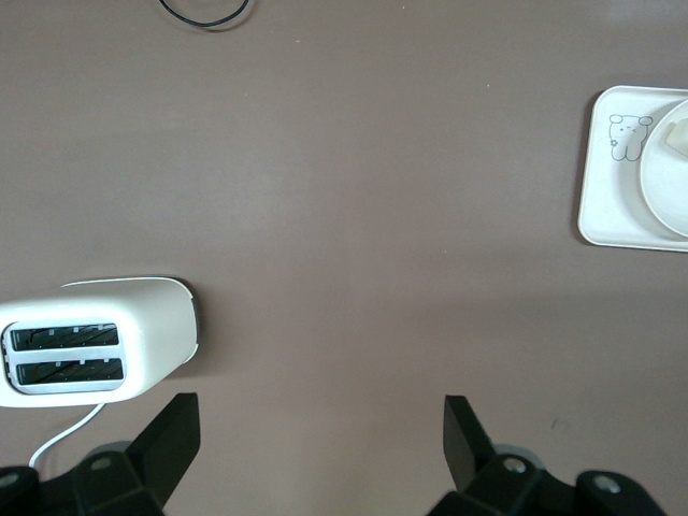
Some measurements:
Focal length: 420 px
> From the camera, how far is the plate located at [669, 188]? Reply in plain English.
Maybe 59.0 cm.
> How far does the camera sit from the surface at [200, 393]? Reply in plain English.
Close to 64.6 cm.
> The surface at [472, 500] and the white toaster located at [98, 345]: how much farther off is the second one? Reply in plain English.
It's 43.0 cm deeper.
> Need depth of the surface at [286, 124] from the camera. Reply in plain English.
The depth is 60.0 cm.
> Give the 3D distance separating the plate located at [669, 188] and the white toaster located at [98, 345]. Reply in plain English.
Estimated: 80.4 cm.
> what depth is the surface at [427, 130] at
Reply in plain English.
Estimated at 59.5 cm.
